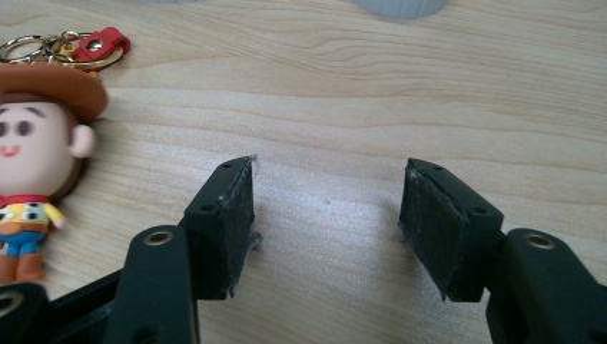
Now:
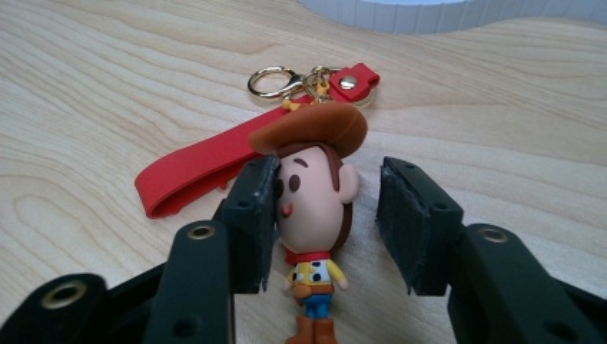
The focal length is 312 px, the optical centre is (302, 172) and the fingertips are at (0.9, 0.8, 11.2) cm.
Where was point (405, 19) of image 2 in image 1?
out of view
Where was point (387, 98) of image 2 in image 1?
[138, 58]
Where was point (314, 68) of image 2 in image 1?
[62, 33]
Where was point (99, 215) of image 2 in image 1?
out of view
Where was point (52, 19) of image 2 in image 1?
out of view
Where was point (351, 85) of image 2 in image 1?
[98, 47]
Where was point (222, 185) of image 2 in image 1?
out of view
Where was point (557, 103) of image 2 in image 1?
[279, 52]
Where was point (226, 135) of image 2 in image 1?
out of view
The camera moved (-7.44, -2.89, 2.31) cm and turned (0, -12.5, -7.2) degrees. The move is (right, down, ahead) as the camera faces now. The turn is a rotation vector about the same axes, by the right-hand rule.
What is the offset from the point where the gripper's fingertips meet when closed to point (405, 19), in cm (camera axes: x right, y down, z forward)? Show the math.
Same point in image 1: out of view, so can't triangulate
Estimated depth ≈ 15.1 cm
Right of the camera = (x − centre x) × depth / focal length = (405 − 302) × 15.1 / 312 = 5.0 cm
Down from the camera = (y − centre y) × depth / focal length = (19 − 172) × 15.1 / 312 = -7.4 cm
From the fingertips = (right, down, depth) − fingertips = (5.0, -7.4, 15.1) − (0.9, 0.8, 11.2) = (4.1, -8.2, 3.9) cm
Is that point where the fingertips would close? no
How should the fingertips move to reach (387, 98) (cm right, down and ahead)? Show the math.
Same point in image 1: (138, 58)
Lens distortion: small
Corrected for the turn = (138, 58) rotated by (0, 12.5, 7.2) degrees = (231, 53)
Parallax in x = 231 − 387 = -156 px
Pixels from centre = 231 − 302 = -71 px
Depth = (focal length × move right − pixels from centre × move ahead) / parallax = (312 × (-7.44) − (-71) × 2.31) / (-156) = (-2321.28 − (-164.01)) / (-156) = -2157.27 / (-156) = 13.8 cm
Right of the camera = (x − centre x) × depth / focal length = (387 − 302) × 13.8 / 312 = 3.8 cm
Down from the camera = (y − centre y) × depth / focal length = (98 − 172) × 13.8 / 312 = -3.3 cm
From the fingertips = (right, down, depth) − fingertips = (3.8, -3.3, 13.8) − (0.9, 0.8, 11.2) = (2.9, -4.1, 2.6) cm
Is that point where the fingertips would close? no
